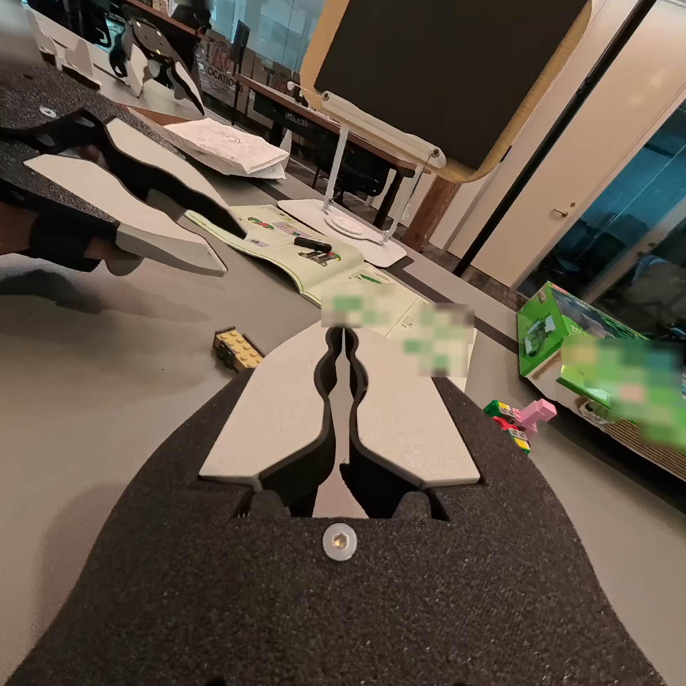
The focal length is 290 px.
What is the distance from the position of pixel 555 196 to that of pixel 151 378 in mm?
3919

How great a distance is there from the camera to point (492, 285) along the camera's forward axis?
3.30 metres

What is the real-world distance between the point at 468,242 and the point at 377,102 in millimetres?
3566

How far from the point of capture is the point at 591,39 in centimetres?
245.3

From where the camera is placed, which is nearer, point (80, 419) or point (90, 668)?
point (90, 668)

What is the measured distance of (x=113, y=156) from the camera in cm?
16.5

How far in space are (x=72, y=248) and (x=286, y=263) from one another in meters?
0.19

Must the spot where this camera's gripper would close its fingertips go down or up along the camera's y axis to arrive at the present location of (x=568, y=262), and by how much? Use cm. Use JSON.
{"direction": "up", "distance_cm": 91.1}

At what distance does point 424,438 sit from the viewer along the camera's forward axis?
0.07m

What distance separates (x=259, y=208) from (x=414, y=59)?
295mm

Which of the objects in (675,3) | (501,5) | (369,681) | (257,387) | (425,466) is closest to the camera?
(369,681)

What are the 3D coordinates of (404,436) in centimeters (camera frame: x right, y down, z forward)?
(1.6, 2.4, 7.2)

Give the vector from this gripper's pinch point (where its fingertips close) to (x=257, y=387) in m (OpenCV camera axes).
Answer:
(-0.026, 0.023, -0.056)

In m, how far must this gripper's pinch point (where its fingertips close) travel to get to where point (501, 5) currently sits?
0.50

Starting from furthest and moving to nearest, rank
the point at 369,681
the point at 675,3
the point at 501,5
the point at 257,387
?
1. the point at 675,3
2. the point at 501,5
3. the point at 257,387
4. the point at 369,681

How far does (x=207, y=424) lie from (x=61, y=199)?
137 mm

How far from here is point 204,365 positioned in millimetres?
199

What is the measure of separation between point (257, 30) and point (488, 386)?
5593 mm

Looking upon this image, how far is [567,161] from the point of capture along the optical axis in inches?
110.62

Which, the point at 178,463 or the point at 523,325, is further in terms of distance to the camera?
the point at 523,325

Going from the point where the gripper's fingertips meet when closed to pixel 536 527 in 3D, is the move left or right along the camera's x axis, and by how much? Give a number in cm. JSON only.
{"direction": "right", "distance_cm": 3.7}

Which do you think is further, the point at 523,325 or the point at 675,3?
the point at 675,3

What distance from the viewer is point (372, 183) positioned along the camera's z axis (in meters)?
2.38

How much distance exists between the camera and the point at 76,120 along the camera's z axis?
153 millimetres

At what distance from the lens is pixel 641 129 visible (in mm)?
2514

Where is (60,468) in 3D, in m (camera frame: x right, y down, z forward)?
(-0.127, 0.056, 0.129)

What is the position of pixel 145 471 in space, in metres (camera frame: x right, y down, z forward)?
(-0.044, 0.029, 0.064)
